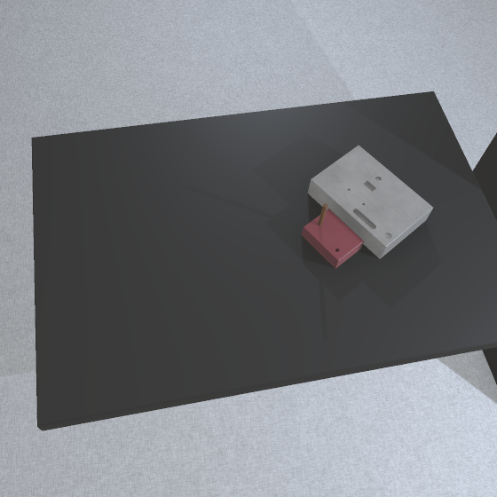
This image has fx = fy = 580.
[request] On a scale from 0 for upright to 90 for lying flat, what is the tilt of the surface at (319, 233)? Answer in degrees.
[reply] 89 deg
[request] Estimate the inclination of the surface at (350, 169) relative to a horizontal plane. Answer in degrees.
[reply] 0 deg
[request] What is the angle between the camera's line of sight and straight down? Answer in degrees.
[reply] 30 deg
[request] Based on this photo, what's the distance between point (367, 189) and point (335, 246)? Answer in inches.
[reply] 5 in
